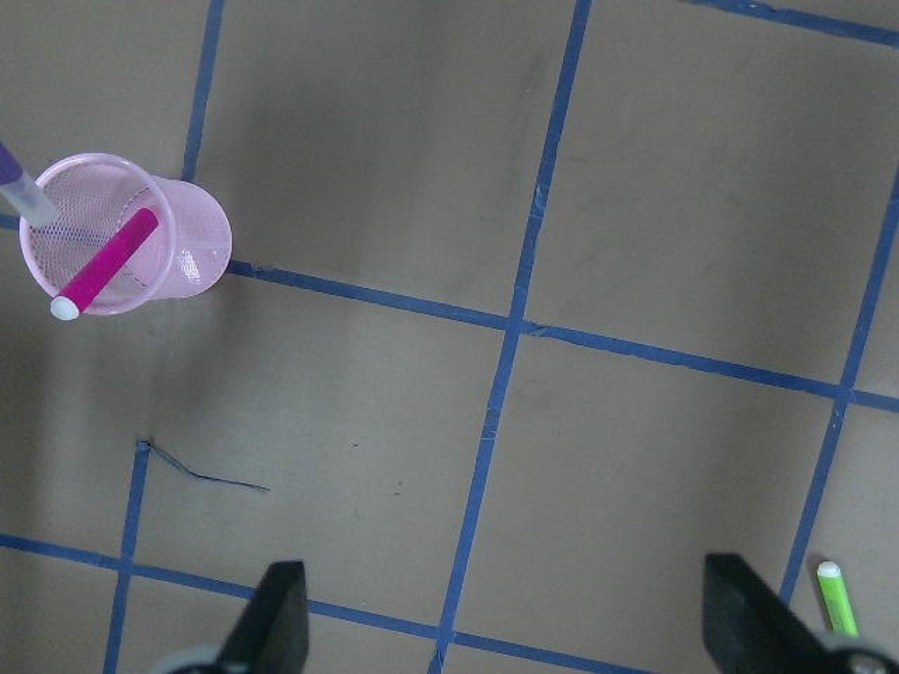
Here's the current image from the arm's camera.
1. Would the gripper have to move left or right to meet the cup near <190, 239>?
Left
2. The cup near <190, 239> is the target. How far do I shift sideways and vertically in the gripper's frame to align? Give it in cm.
16.6 cm to the left, 9.0 cm up
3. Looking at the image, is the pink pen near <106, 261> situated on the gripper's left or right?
Left
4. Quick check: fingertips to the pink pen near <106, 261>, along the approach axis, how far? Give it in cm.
Around 21.4 cm
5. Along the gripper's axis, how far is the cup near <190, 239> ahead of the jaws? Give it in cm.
Around 23.3 cm
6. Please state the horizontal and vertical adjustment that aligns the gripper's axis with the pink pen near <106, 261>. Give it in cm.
20.6 cm to the left, 7.7 cm up
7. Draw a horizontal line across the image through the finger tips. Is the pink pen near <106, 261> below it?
No
